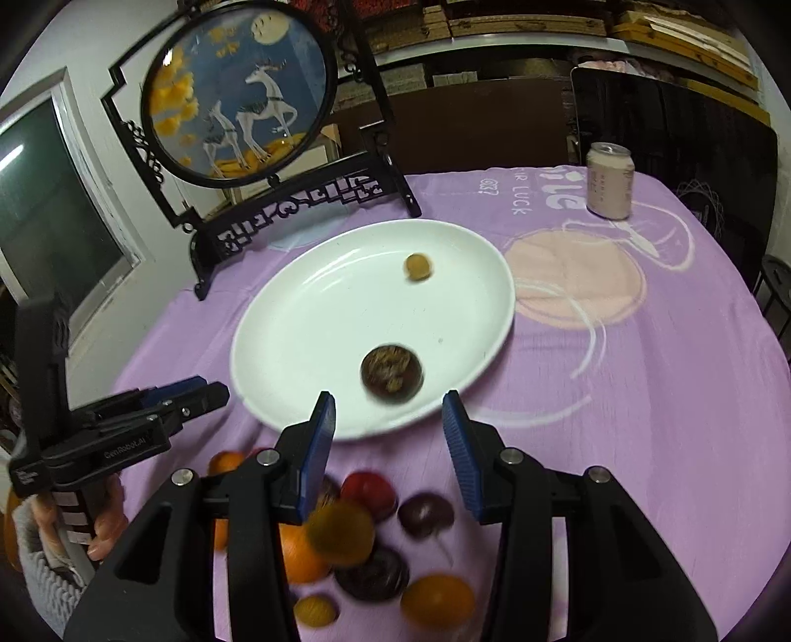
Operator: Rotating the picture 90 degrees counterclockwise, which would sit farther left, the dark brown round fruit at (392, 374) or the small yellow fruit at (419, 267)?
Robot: The small yellow fruit
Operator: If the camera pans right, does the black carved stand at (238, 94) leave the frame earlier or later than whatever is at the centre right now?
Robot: Earlier
